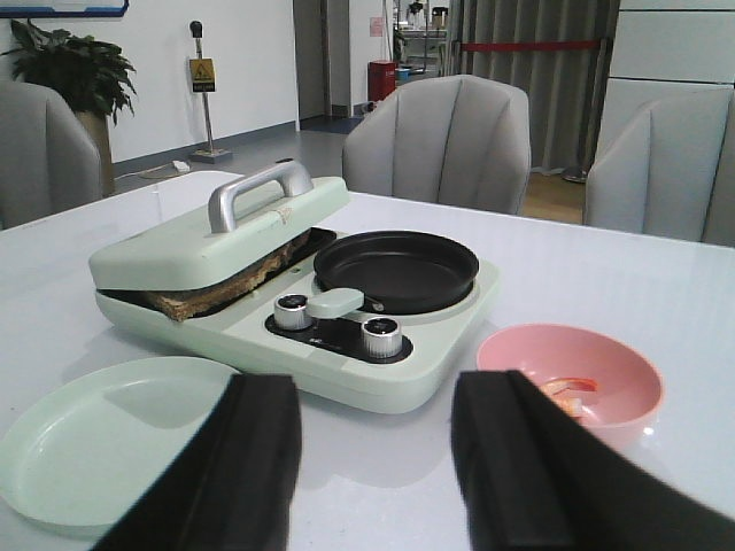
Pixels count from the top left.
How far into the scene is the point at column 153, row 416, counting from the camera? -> 46 centimeters
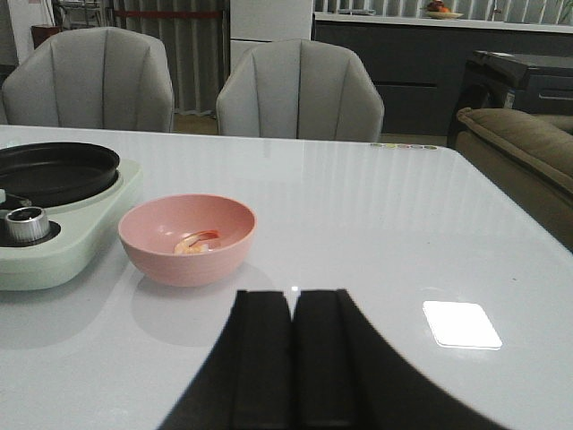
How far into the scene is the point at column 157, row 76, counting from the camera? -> 125 centimeters
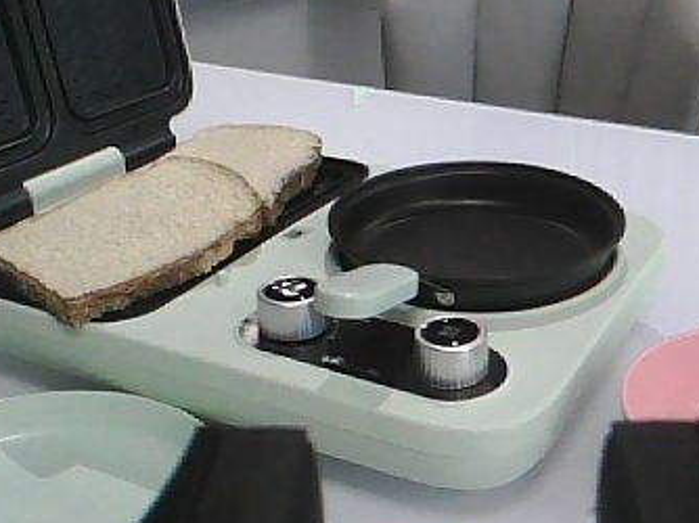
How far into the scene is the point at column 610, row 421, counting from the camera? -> 51 centimeters
